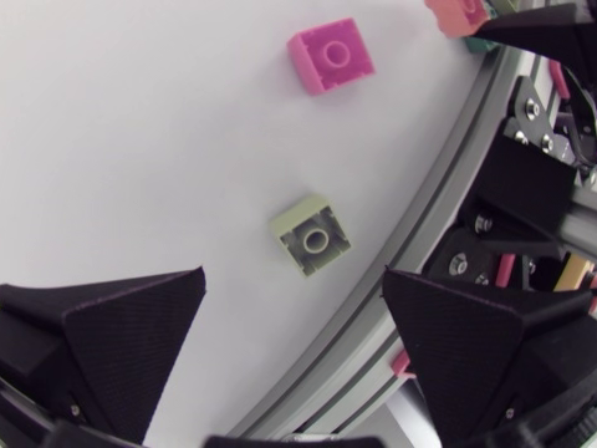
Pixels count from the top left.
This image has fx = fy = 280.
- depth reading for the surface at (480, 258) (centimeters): 15
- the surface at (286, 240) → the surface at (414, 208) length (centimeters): 9
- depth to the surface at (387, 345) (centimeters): 17
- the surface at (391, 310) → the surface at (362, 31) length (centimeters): 14
